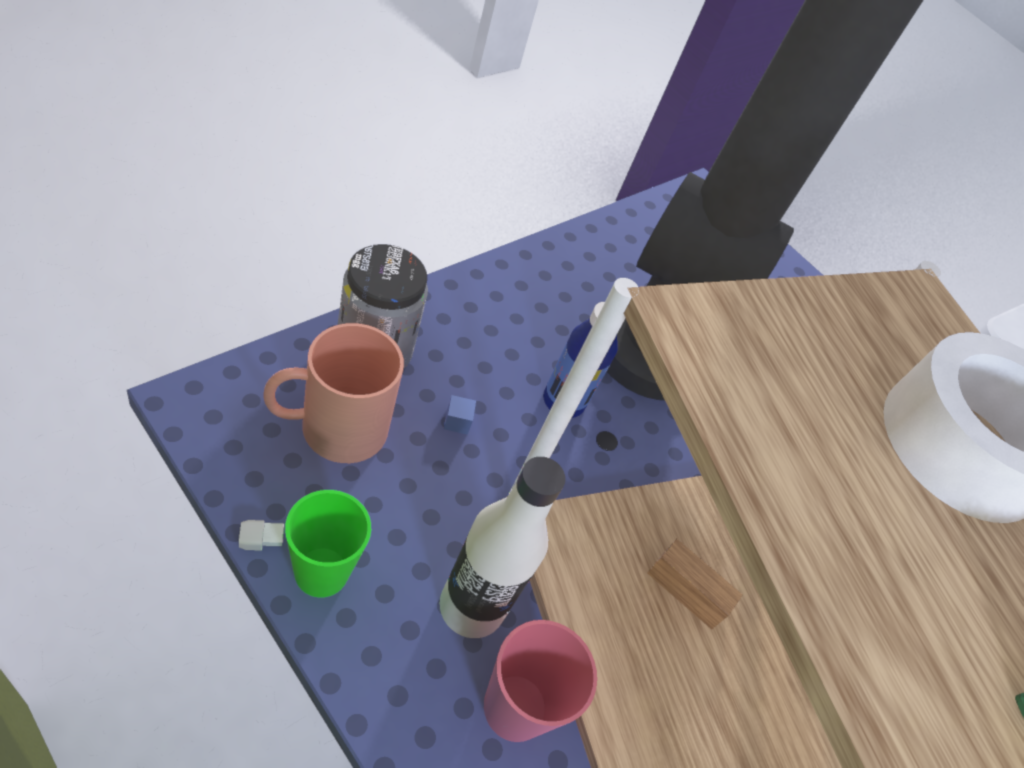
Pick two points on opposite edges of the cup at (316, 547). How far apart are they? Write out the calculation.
Physical size: about 8.4 cm
Edges: (297, 584), (346, 494)
Apparent size = sqrt((346 - 297)^2 + (584 - 494)^2) = 102 px
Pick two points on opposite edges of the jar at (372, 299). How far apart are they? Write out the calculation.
Physical size: about 7.8 cm
Edges: (341, 292), (422, 312)
Apparent size = sqrt((422 - 341)^2 + (312 - 292)^2) = 83 px
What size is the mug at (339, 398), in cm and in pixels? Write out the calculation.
Physical size: about 12.4 cm
Edges: (304, 434), (395, 343)
Apparent size = sqrt((395 - 304)^2 + (434 - 343)^2) = 129 px
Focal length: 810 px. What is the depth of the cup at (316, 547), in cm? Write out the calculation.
Distance from the camera = focal length * physical size / apparent size = 810 * 8.4 / 102 = 66.7 cm
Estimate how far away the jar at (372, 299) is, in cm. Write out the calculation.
Distance from the camera = focal length * physical size / apparent size = 810 * 7.8 / 83 = 76.1 cm
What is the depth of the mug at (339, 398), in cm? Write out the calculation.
Distance from the camera = focal length * physical size / apparent size = 810 * 12.4 / 129 = 77.9 cm
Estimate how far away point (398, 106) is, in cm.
219.5
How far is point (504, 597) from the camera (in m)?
0.636
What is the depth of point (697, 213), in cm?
78.1
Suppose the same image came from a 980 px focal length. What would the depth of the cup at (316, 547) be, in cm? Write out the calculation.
Distance from the camera = focal length * physical size / apparent size = 980 * 8.4 / 102 = 80.7 cm
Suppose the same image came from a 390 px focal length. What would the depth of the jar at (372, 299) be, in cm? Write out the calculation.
Distance from the camera = focal length * physical size / apparent size = 390 * 7.8 / 83 = 36.7 cm
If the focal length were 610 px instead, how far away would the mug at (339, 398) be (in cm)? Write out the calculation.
Distance from the camera = focal length * physical size / apparent size = 610 * 12.4 / 129 = 58.6 cm
